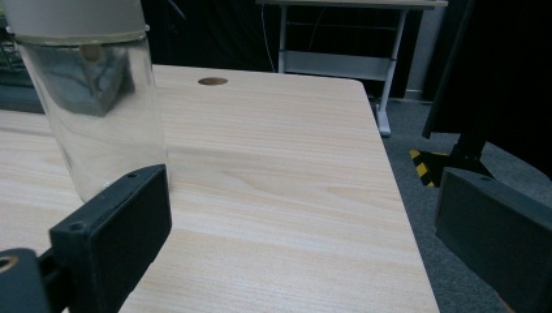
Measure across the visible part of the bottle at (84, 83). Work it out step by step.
Physical size ~ 6.0 cm
Edge pixels: (41, 102), (149, 57)
Size in pixels = sqrt((149 - 41)**2 + (102 - 57)**2) = 117 px
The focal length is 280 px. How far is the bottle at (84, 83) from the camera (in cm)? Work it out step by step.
Distance from the camera = focal length * physical size / size in pixels = 280 * 6.0 / 117 = 14.4 cm
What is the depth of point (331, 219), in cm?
19.4
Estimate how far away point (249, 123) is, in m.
0.33
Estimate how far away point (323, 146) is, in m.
0.29
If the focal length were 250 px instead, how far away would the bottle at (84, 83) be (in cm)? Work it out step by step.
Distance from the camera = focal length * physical size / size in pixels = 250 * 6.0 / 117 = 12.8 cm
